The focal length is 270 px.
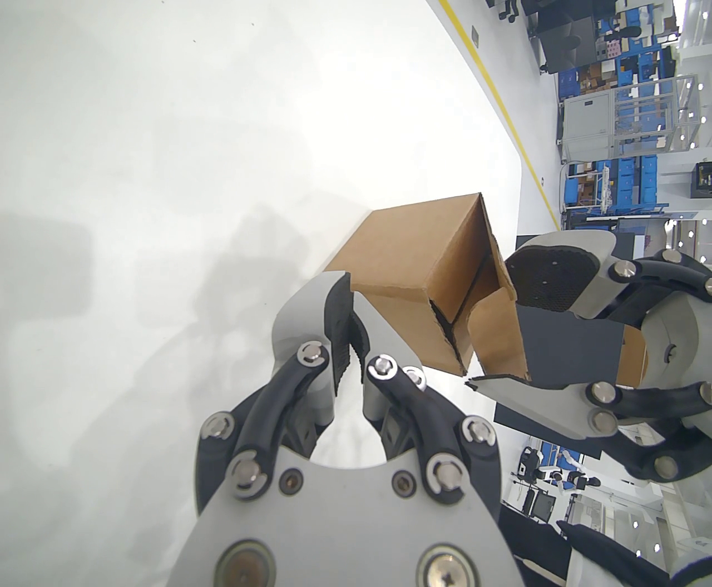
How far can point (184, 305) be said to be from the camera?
11.9 cm

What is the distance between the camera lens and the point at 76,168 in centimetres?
8.8

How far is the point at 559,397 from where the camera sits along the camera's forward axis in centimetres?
12.6

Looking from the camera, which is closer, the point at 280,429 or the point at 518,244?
the point at 280,429

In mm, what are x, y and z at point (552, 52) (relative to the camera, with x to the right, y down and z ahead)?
(2565, -3072, 2993)

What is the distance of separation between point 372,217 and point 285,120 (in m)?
0.084

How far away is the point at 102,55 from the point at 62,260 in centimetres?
7.9

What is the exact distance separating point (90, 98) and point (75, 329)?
85 mm

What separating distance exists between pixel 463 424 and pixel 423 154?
0.251 meters

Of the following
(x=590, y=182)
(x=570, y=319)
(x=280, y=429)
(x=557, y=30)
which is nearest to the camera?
(x=280, y=429)

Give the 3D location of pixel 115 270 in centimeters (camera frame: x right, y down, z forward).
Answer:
(-9.0, -1.0, 9.9)

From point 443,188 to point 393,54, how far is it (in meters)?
0.131

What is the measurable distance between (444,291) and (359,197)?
10.0 centimetres

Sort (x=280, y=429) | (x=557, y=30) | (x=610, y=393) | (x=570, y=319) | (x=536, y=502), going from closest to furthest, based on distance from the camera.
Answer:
(x=280, y=429) < (x=610, y=393) < (x=570, y=319) < (x=557, y=30) < (x=536, y=502)

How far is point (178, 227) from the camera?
11.4 centimetres

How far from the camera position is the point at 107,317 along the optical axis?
9.9 centimetres

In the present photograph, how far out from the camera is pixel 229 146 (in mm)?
127

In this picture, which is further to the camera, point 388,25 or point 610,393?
point 388,25

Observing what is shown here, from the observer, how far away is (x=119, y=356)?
10.2 cm

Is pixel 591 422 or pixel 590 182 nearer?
pixel 591 422

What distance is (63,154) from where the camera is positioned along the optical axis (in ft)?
0.277

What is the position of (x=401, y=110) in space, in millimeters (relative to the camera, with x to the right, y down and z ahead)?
(46, -160, 223)

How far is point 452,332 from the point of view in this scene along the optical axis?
149 mm
